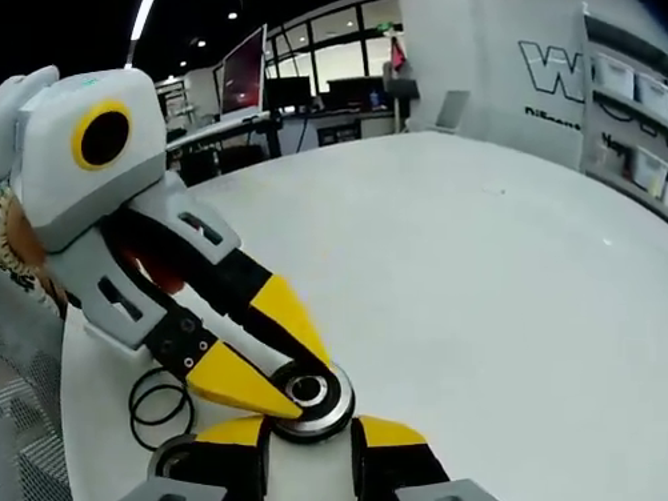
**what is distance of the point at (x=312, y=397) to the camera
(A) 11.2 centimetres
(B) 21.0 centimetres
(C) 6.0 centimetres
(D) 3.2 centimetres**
A

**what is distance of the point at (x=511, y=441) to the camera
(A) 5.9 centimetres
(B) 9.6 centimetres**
B

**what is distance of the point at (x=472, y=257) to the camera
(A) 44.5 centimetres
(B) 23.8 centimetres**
B

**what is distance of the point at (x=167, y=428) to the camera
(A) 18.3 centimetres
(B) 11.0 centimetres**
B

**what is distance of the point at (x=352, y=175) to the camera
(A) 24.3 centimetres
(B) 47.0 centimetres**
B

